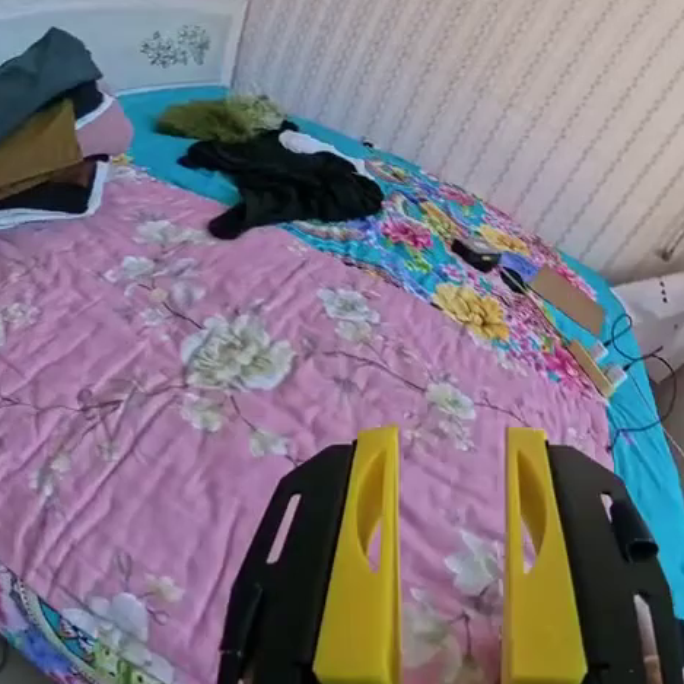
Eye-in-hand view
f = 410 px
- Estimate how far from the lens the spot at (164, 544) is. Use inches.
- The scene depth at the spot at (164, 544) is 15.9 in.
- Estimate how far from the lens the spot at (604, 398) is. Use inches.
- The scene depth at the spot at (604, 398) is 35.3 in.
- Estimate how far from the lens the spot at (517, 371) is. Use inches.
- The scene depth at the spot at (517, 371) is 33.7 in.
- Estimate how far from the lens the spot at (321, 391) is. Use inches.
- The scene depth at the spot at (321, 391) is 25.3 in.
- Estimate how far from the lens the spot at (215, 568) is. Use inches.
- The scene depth at the spot at (215, 568) is 15.7 in.
